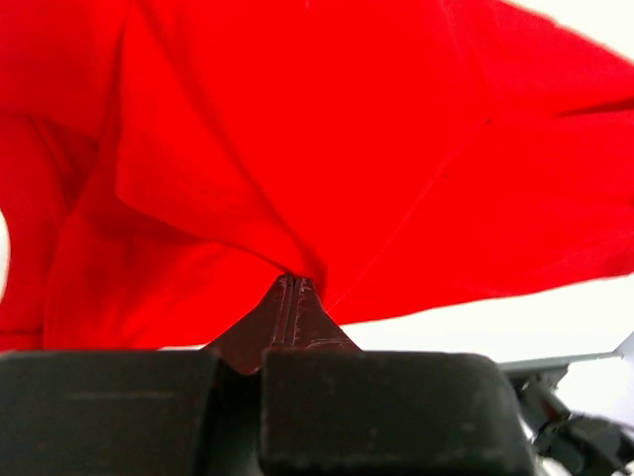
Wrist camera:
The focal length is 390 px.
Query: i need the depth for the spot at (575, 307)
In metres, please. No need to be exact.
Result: 0.51
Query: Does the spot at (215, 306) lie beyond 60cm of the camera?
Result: No.
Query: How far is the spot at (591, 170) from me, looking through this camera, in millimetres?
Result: 324
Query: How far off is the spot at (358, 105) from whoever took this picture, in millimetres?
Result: 211
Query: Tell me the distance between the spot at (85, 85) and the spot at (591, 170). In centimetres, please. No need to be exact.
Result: 37
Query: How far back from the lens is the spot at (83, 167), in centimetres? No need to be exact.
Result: 18
